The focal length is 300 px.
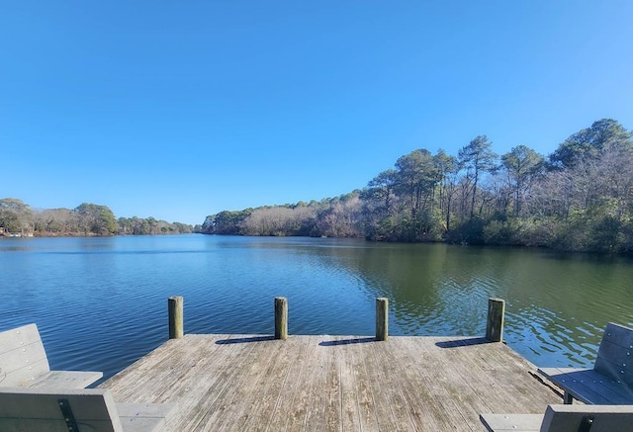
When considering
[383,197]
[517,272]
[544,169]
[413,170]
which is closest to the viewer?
[517,272]

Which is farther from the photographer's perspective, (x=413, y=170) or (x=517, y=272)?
(x=413, y=170)

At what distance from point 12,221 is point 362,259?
2810 inches

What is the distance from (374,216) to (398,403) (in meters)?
50.8

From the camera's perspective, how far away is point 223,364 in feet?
13.0

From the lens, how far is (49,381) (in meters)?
2.64

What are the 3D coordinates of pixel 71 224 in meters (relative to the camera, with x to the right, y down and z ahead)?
(-59.45, 2.16, 72.69)

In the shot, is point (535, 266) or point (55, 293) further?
point (535, 266)

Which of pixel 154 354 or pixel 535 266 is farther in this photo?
pixel 535 266

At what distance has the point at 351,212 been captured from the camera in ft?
205

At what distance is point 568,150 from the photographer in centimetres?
3180

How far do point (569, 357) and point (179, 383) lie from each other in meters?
7.69

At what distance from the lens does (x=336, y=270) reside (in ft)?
59.1

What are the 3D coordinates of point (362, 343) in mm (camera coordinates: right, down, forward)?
(709, 1968, 4617)

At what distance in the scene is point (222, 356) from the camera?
4199 mm

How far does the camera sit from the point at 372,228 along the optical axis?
5134 cm

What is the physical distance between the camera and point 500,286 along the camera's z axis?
1298 centimetres

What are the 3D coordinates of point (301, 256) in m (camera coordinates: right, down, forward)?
(-1.31, 3.48, 25.66)

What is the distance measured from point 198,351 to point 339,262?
17562 millimetres

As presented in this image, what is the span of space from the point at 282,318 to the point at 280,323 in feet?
0.28

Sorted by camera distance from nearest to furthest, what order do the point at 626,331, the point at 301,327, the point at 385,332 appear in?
the point at 626,331 → the point at 385,332 → the point at 301,327

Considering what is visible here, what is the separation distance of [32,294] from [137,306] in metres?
5.63

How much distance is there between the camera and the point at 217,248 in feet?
121
